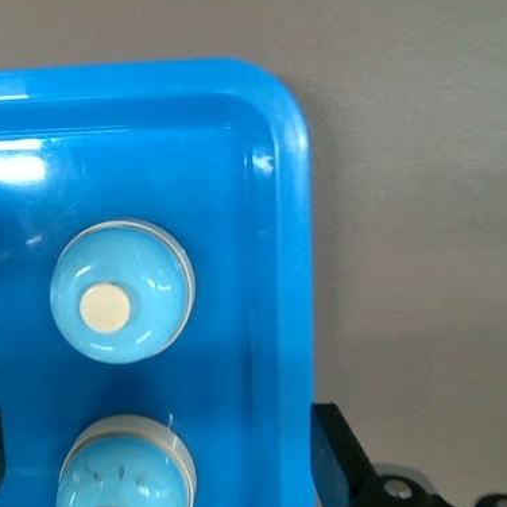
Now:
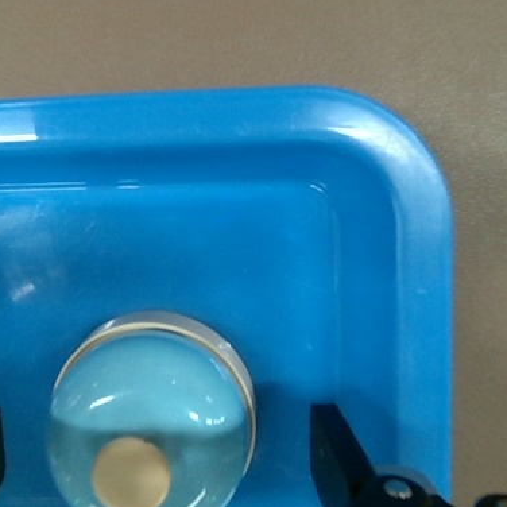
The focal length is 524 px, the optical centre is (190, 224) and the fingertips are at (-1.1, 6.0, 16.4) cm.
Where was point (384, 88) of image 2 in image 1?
[278, 61]
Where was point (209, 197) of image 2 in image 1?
[160, 138]
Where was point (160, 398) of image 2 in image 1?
[128, 265]
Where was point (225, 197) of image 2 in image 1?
[171, 138]
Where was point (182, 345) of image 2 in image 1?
[144, 235]
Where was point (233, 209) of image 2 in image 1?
[177, 146]
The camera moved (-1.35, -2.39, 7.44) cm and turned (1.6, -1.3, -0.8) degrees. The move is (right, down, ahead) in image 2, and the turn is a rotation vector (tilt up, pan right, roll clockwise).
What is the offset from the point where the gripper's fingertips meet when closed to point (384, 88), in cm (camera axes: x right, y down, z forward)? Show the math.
Same point in image 1: (278, 61)
Lens distortion: small
Corrected for the turn = (278, 61) rotated by (-1.6, 1.3, 0.8) degrees = (292, 78)
Parallax in x = 292 - 384 = -92 px
Pixels from centre = 292 - 190 = 102 px
Depth = (focal length * move right - pixels from centre * move ahead) / parallax = (524 * (-1.35) - 102 * 7.44) / (-92) = (-707.4 - 758.88) / (-92) = -1466.28 / (-92) = 15.9 cm
Right of the camera = (x - centre x) * depth / focal length = (384 - 190) * 15.9 / 524 = 5.9 cm
Down from the camera = (y - centre y) * depth / focal length = (88 - 224) * 15.9 / 524 = -4.1 cm
From the fingertips = (right, down, depth) - fingertips = (5.9, -4.1, 15.9) - (-1.1, 6.0, 16.4) = (7.0, -10.1, -0.5) cm
If I closed now, would that point be between the fingertips? no
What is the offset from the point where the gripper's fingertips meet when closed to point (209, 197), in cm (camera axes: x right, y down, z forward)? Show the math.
Same point in image 1: (160, 138)
Lens distortion: small
Corrected for the turn = (160, 138) rotated by (-1.6, 1.3, 0.8) degrees = (173, 153)
Parallax in y = 153 - 197 = -44 px
Pixels from centre = 153 - 224 = -71 px
Depth = (focal length * move down - pixels from centre * move ahead) / parallax = (524 * (-2.39) - (-71) * 7.44) / (-44) = (-1252.36 - (-528.24)) / (-44) = -724.12 / (-44) = 16.5 cm
Right of the camera = (x - centre x) * depth / focal length = (209 - 190) * 16.5 / 524 = 0.6 cm
Down from the camera = (y - centre y) * depth / focal length = (197 - 224) * 16.5 / 524 = -0.9 cm
From the fingertips = (right, down, depth) - fingertips = (0.6, -0.9, 16.5) - (-1.1, 6.0, 16.4) = (1.7, -6.9, 0.1) cm
If I closed now, would that point be between the fingertips? no
